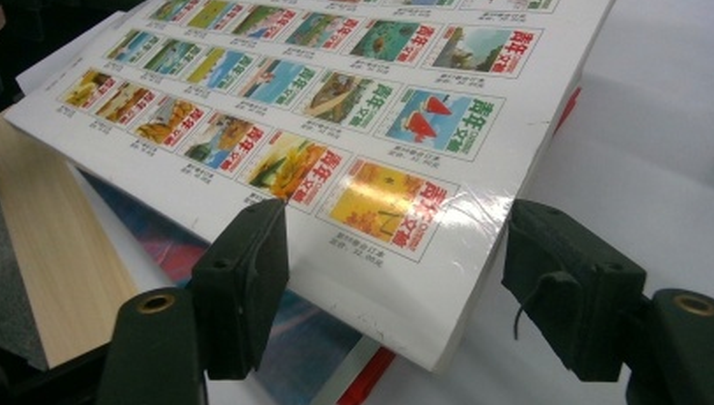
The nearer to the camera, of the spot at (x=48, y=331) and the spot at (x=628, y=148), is the spot at (x=628, y=148).
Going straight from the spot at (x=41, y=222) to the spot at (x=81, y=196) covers 1.3 inches.
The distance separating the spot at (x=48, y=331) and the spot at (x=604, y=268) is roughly 10.9 inches.
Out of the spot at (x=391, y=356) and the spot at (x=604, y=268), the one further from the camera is the spot at (x=391, y=356).
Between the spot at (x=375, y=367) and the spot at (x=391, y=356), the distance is 0.3 inches.
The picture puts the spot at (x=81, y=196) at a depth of 10.9 inches.
